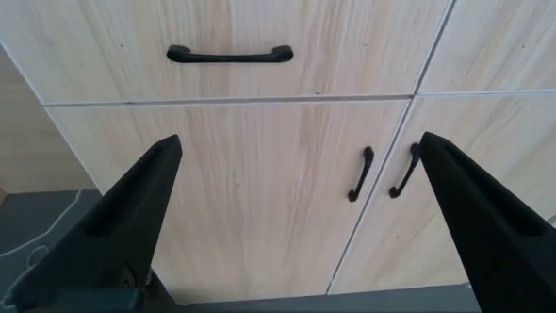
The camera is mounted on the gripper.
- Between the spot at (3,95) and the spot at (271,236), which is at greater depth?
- the spot at (3,95)
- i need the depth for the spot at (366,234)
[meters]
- 0.674 m
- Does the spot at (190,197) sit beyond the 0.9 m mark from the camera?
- no
